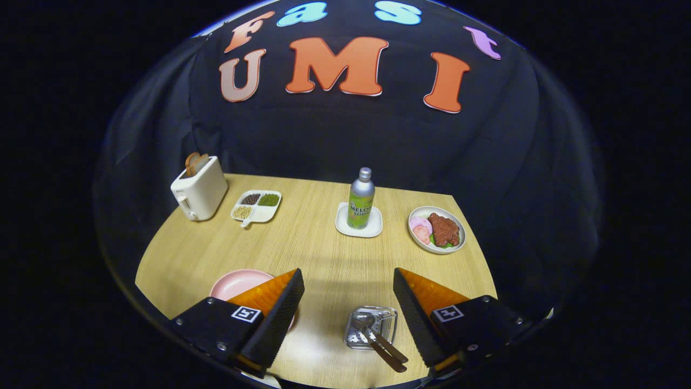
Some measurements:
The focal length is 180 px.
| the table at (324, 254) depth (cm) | 42 |
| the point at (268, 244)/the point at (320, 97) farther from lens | point at (320, 97) |
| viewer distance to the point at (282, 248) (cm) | 42 |
